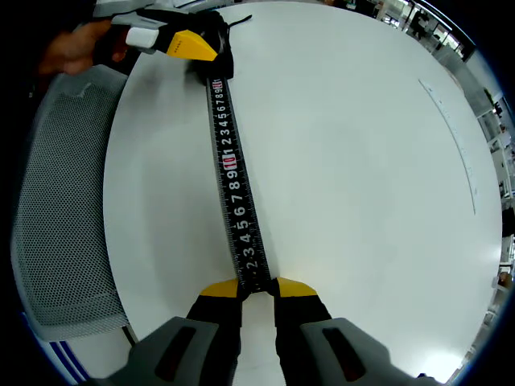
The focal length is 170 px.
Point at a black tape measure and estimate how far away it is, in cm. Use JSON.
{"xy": [242, 227], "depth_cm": 11.8}
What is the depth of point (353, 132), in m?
0.144
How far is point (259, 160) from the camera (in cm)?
14.3
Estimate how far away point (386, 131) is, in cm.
14.2
